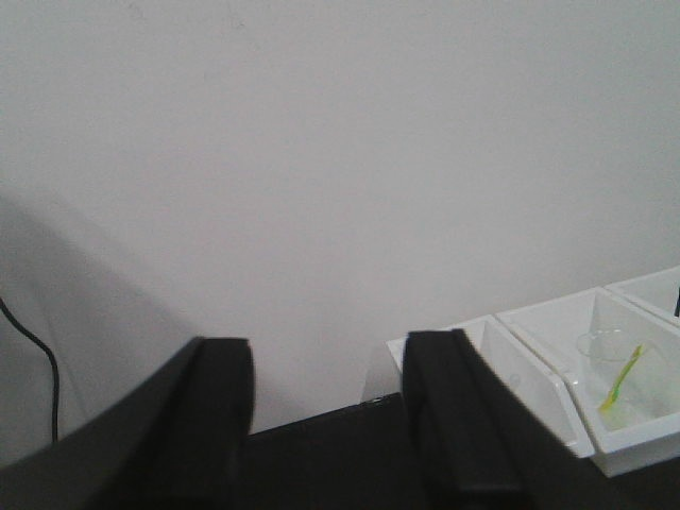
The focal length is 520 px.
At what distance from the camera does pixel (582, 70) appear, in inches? 28.9 inches
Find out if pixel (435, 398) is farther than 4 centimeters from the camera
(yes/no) yes
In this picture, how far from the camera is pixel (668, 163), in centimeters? 77.2 centimeters
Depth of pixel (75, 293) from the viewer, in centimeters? 73.2 centimeters
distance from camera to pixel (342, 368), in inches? 31.1 inches
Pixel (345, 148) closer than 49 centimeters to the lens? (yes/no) no
